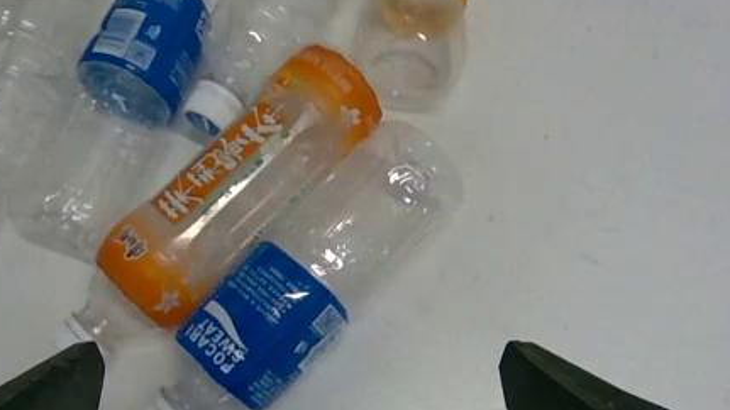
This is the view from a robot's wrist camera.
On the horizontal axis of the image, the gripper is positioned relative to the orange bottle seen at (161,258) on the right.
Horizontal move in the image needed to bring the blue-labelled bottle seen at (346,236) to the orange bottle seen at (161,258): left.
